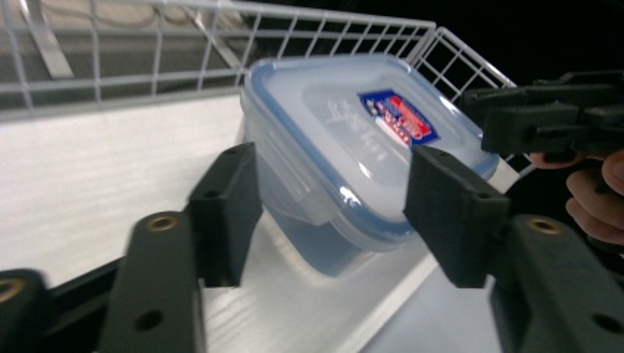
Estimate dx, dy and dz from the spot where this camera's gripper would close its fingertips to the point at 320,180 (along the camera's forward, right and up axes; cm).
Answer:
(0.8, -0.7, 0.1)

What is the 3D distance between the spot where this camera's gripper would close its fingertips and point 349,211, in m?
0.011

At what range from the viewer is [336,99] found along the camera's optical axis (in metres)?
0.148

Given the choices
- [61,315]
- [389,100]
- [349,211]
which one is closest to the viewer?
[61,315]

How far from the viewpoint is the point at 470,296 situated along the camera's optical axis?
1.479 ft

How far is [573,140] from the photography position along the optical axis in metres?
0.154

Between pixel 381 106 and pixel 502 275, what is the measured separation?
10.4 centimetres

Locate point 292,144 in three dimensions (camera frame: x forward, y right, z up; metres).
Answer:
(0.124, -0.008, 0.012)

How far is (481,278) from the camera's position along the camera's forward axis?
0.080m

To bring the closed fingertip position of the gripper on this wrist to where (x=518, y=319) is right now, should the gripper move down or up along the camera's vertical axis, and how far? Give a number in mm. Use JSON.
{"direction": "down", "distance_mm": 27}

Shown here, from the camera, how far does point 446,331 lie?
15.64 inches

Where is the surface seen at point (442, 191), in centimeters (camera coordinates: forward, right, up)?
(8.5, 3.5, -0.4)

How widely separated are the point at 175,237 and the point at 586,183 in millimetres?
257

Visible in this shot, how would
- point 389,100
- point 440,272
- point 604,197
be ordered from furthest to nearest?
point 440,272, point 604,197, point 389,100

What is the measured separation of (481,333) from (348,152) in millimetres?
420

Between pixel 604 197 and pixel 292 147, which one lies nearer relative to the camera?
pixel 292 147

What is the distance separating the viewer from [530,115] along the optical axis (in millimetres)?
151

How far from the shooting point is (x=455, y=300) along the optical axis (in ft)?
1.426

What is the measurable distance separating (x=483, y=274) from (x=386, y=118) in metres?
0.091

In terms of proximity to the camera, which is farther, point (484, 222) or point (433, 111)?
point (433, 111)

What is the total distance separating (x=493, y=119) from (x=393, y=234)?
90 mm

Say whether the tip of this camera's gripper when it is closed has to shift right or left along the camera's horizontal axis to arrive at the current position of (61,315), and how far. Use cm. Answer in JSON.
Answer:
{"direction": "left", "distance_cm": 5.9}

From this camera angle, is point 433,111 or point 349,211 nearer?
point 349,211

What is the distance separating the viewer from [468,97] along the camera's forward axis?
0.613 ft

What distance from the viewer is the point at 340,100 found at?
0.148 m

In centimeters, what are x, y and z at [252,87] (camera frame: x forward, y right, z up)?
(13.1, -2.4, 3.7)

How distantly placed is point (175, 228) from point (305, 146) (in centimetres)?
6.3
